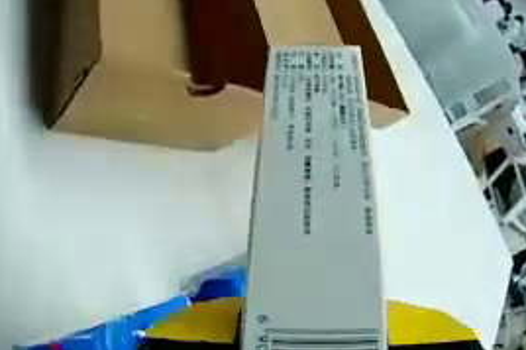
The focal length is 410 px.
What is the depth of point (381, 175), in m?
0.599
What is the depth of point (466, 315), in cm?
59.9
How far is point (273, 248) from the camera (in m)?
0.082
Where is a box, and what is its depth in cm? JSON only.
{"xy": [313, 325], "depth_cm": 7.2}
